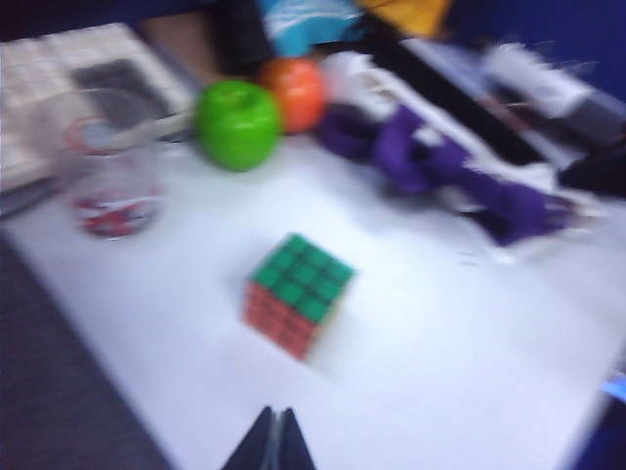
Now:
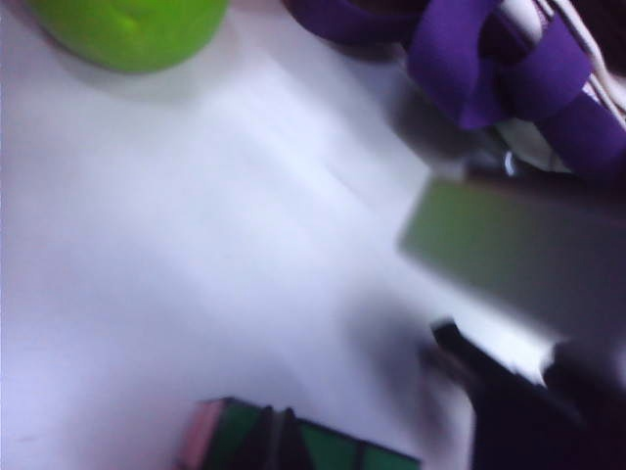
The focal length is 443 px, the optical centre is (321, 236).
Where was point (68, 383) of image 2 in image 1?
[210, 280]
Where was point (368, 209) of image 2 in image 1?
[353, 231]
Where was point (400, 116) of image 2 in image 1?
[377, 191]
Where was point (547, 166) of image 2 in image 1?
[467, 217]
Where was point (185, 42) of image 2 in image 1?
[266, 156]
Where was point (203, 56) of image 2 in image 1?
[275, 165]
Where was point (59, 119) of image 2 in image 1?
[212, 188]
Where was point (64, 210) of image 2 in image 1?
[212, 220]
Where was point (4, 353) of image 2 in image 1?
[187, 266]
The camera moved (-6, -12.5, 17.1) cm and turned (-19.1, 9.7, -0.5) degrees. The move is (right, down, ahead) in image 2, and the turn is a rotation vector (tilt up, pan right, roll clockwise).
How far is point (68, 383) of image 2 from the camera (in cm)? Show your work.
Same point in image 1: (210, 280)
Lens distortion: small
With the camera's turn undone = (210, 280) rotated by (19.1, -9.7, 0.5) degrees = (122, 127)
Disparity in y = 127 - 383 = -256 px
Pixels from centre = 127 - 236 = -109 px
Depth = (focal length * move down - pixels from centre * move ahead) / disparity = (443 * (-12.5) - (-109) * 17.1) / (-256) = (-5537.5 - (-1863.9)) / (-256) = -3673.6 / (-256) = 14.3 cm
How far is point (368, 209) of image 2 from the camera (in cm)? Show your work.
Same point in image 1: (353, 231)
Lens distortion: small
With the camera's turn undone = (353, 231) rotated by (19.1, -9.7, 0.5) degrees = (277, 76)
Disparity in y = 76 - 209 = -133 px
Pixels from centre = 76 - 236 = -160 px
Depth = (focal length * move down - pixels from centre * move ahead) / disparity = (443 * (-12.5) - (-160) * 17.1) / (-133) = (-5537.5 - (-2736)) / (-133) = -2801.5 / (-133) = 21.1 cm
